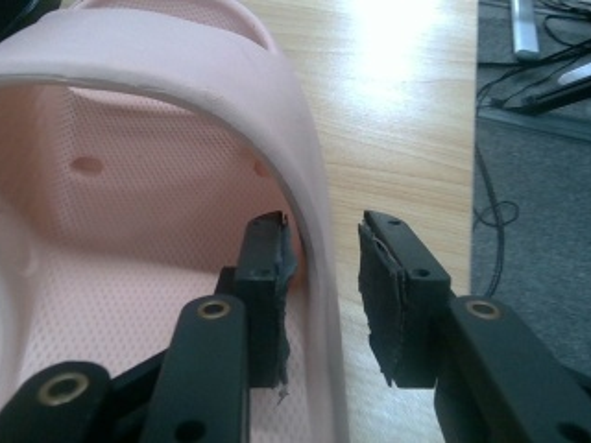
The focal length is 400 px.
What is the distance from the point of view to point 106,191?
0.479 ft

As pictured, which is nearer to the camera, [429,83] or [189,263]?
[189,263]

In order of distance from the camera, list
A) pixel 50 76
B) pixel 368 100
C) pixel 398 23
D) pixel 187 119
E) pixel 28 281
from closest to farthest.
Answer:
1. pixel 50 76
2. pixel 28 281
3. pixel 187 119
4. pixel 368 100
5. pixel 398 23

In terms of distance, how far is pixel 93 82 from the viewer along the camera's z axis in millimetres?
69

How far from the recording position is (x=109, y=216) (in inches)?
5.70

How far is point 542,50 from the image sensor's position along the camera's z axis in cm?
126.1

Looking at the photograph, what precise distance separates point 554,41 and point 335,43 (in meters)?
1.430

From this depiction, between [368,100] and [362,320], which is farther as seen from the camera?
[368,100]

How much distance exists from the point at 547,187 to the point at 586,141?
21.9cm

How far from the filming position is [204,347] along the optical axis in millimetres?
61

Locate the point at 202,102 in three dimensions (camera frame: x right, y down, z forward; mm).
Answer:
(-17, -21, 72)

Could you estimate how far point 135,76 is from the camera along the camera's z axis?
0.069m

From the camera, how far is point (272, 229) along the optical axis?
0.096 meters

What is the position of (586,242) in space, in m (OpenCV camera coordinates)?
(0.634, 0.046, 0.878)

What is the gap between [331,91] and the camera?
0.649ft

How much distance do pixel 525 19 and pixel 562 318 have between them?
103.7 centimetres

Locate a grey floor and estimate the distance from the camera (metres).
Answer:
[564,185], 0.956 metres

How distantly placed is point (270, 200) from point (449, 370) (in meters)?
0.094
